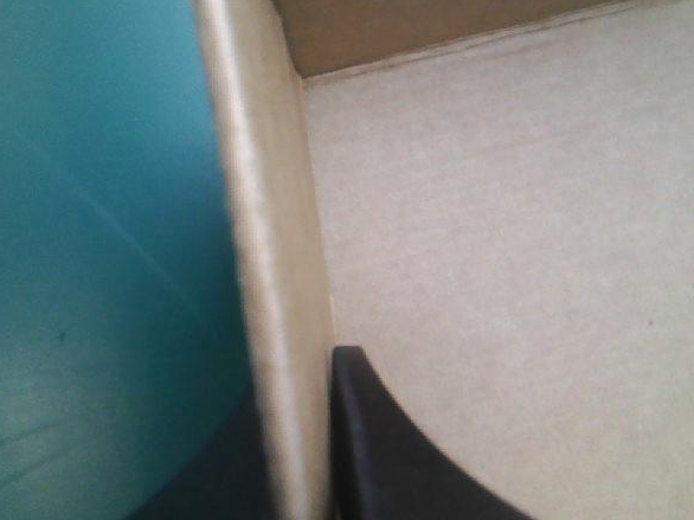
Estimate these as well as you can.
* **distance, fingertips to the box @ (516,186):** 8 centimeters
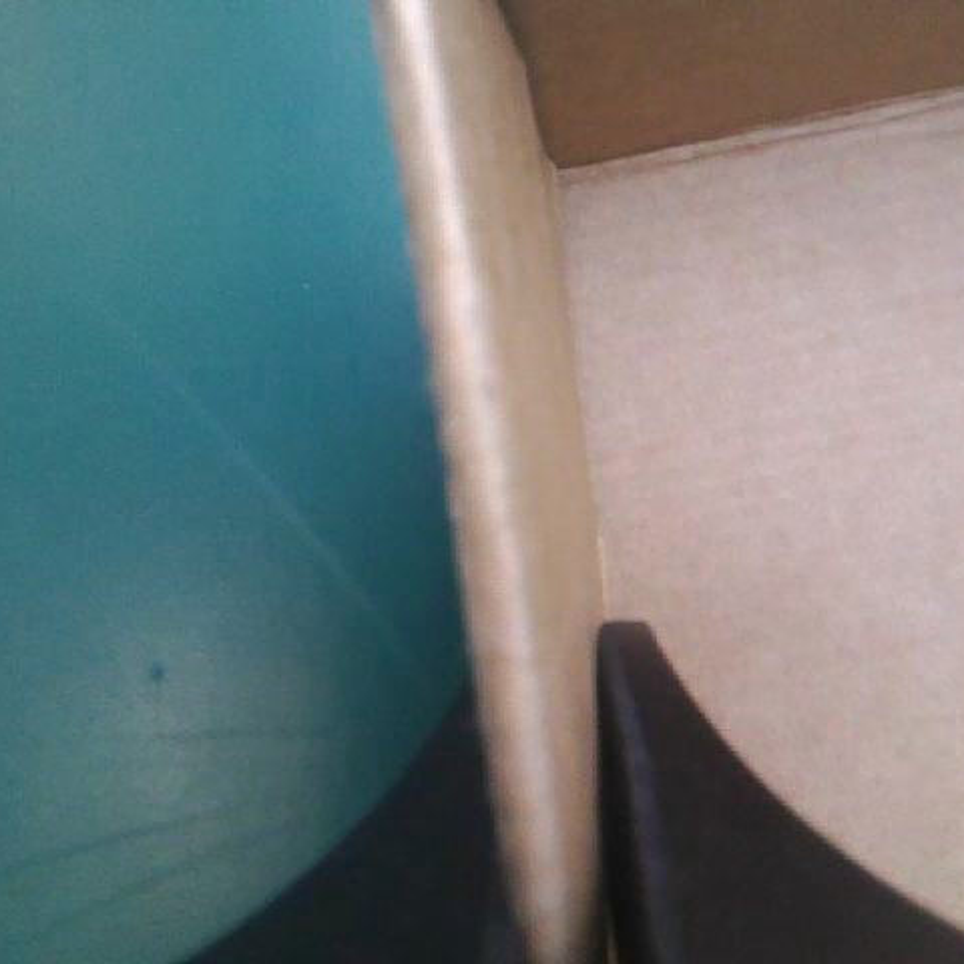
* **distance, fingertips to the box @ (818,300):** 7 centimeters
